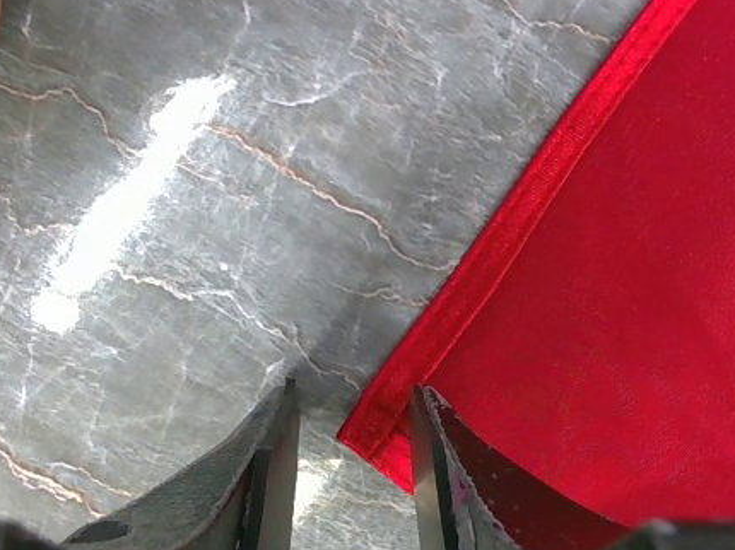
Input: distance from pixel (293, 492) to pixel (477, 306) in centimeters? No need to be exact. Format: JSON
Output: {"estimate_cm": 6}
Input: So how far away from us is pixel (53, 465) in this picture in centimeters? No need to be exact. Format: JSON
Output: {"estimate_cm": 15}
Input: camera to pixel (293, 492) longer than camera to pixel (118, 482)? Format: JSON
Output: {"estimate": false}
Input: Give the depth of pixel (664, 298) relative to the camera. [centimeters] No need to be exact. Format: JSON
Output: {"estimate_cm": 15}
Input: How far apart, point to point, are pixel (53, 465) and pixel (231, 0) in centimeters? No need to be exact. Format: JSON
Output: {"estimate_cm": 11}
